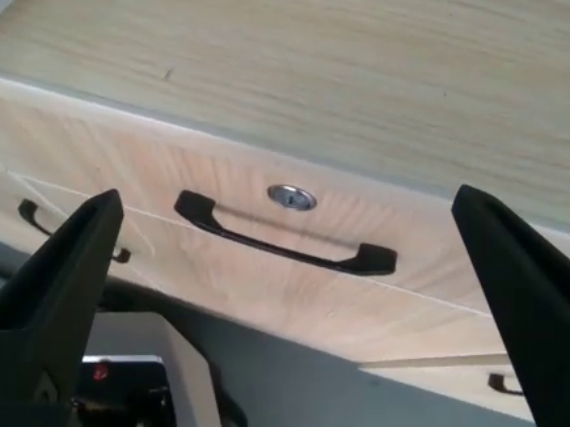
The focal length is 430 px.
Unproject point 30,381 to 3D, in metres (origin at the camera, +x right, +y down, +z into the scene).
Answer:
(-0.041, 0.027, 0.066)

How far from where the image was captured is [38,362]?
2.71 inches

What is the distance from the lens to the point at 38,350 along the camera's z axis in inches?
2.72

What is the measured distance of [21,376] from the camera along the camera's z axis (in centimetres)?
6.3

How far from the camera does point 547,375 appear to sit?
8.3 centimetres

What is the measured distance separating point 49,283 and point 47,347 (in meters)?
0.017

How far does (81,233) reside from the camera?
0.317ft

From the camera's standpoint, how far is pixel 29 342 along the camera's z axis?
0.068m

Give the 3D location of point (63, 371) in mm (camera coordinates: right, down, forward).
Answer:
(-43, 31, 79)

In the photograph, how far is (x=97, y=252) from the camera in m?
0.099

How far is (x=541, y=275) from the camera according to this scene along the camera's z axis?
8.8cm

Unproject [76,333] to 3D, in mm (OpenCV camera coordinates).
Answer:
(-43, 25, 86)

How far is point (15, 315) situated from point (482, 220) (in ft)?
0.345

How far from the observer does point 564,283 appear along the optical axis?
0.286 feet
